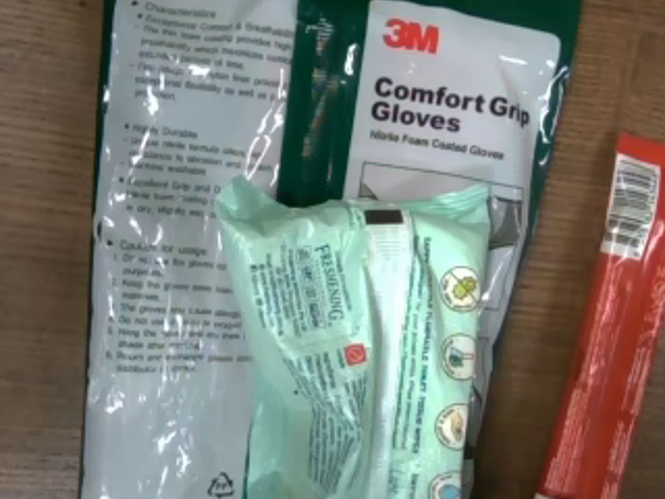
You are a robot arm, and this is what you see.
More than 120 millimetres between the camera and the point at (161, 406)?
Answer: Yes.
In this picture, how far from the camera is the point at (653, 369) (mm)?
Answer: 229 millimetres.
Which sits closer to the camera, the point at (562, 169) or the point at (346, 396), in this frame?
Answer: The point at (346, 396).
